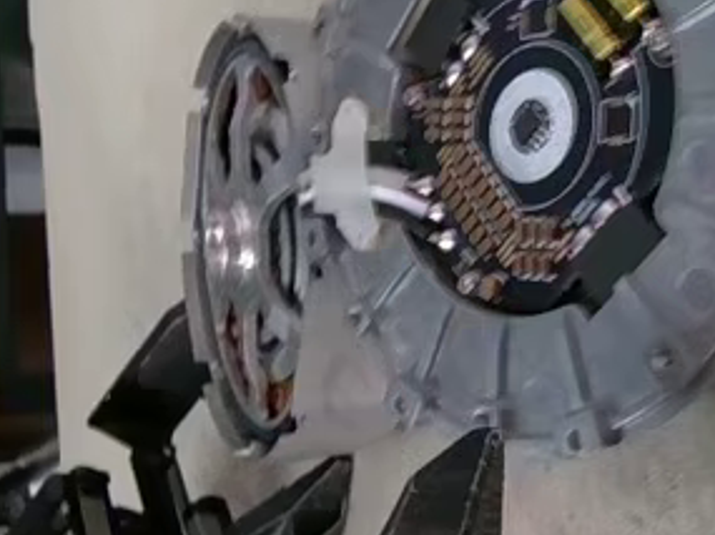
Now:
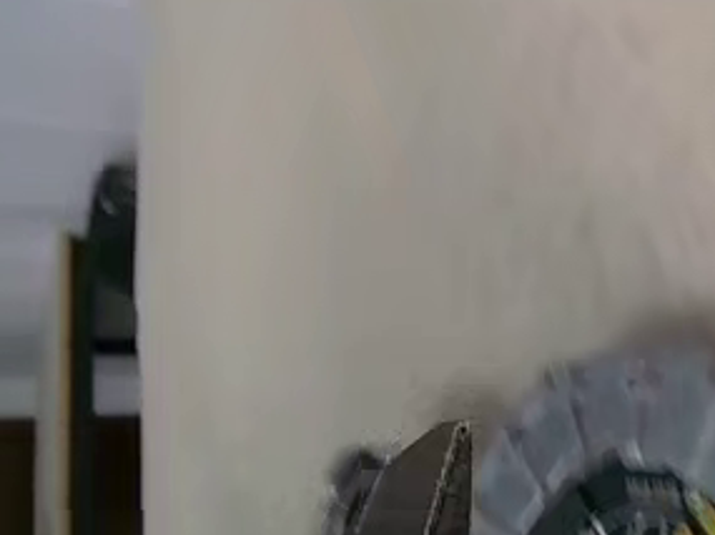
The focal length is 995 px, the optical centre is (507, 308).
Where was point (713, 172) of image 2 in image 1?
out of view
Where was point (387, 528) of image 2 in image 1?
on the gripper
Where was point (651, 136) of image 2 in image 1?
out of view
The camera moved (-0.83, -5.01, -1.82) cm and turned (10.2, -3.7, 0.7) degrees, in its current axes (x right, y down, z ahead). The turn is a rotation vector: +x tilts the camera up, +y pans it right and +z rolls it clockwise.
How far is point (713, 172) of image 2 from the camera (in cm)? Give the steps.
Match in image 1: out of view, so can't triangulate
Estimated depth ≈ 17.8 cm
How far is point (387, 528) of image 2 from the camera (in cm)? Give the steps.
Match in image 1: it moves with the camera, so can't triangulate
Estimated depth ≈ 8.1 cm
